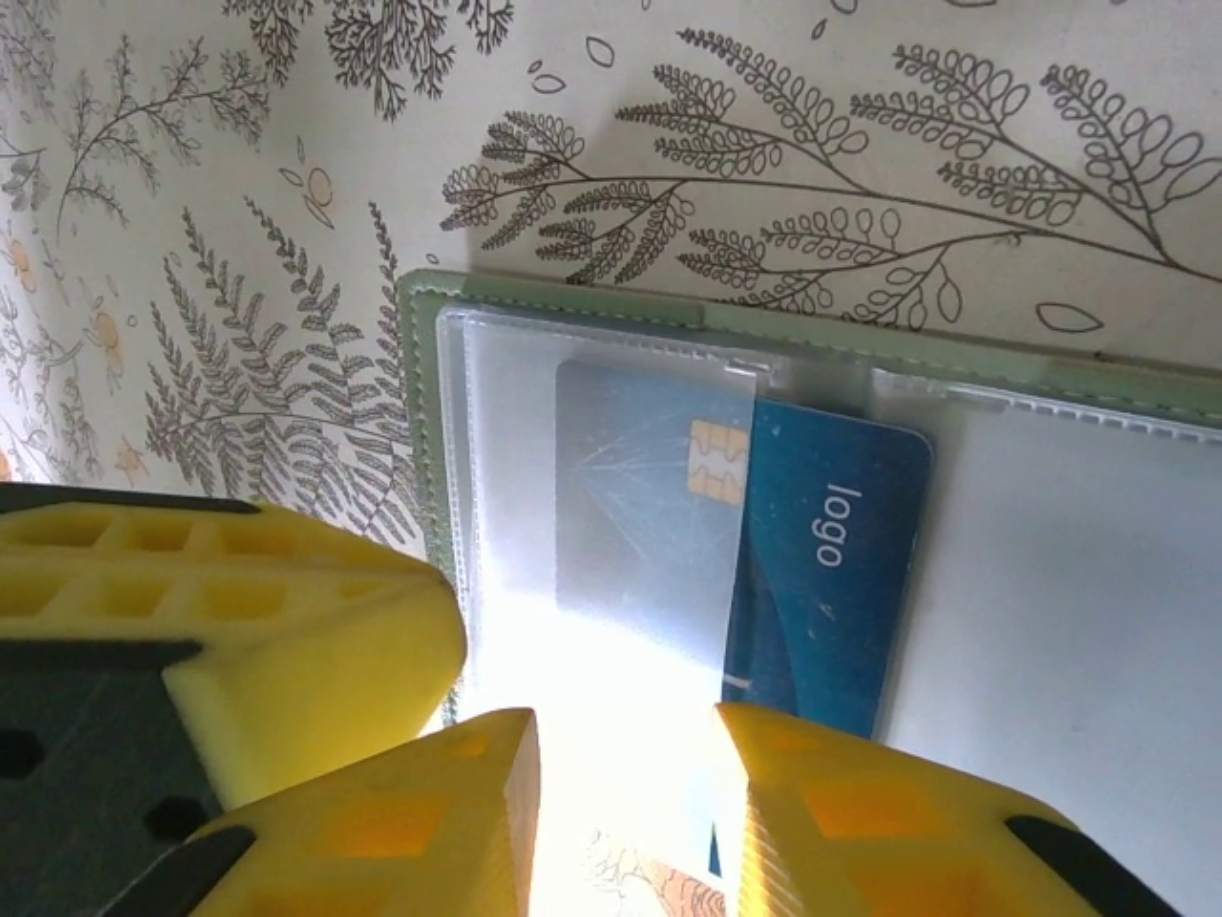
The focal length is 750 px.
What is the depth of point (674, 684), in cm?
11.9
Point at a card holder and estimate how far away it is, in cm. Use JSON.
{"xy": [1058, 644], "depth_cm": 8.5}
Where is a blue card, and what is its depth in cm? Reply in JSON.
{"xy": [837, 482], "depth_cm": 9.3}
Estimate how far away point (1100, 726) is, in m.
0.085
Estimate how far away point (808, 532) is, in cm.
9.7
